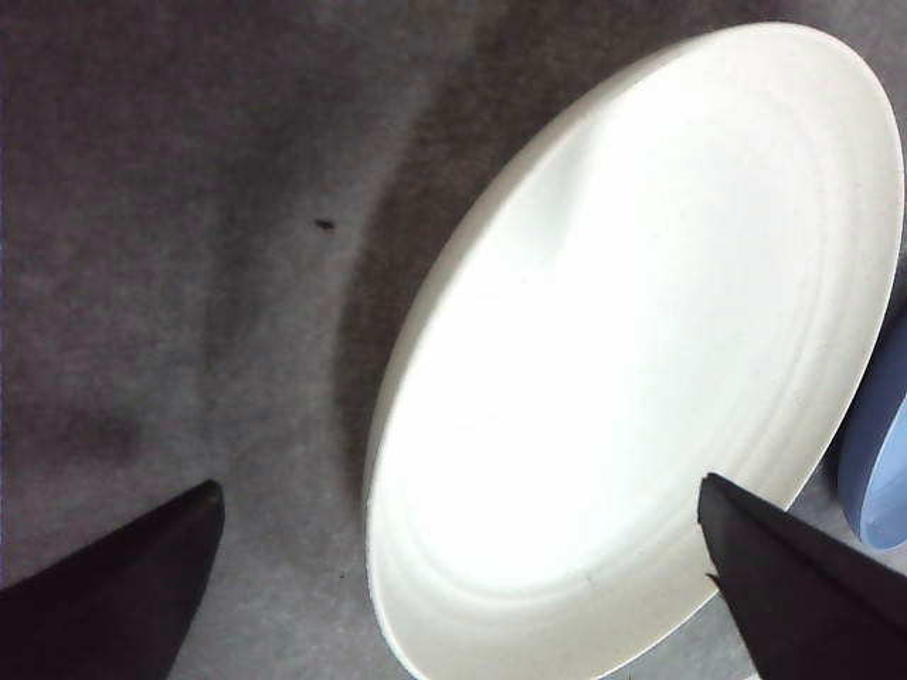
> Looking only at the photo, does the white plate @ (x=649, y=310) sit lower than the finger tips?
No.
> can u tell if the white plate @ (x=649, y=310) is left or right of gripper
Right, as far as I can tell.
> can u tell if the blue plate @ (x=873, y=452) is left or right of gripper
Right, as far as I can tell.
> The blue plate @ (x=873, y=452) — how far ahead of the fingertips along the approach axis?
Around 15.4cm forward.
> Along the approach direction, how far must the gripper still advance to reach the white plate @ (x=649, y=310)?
Something like 8.5cm.
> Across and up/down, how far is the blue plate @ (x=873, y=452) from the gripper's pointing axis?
Go 18.6cm right and 8.1cm down.
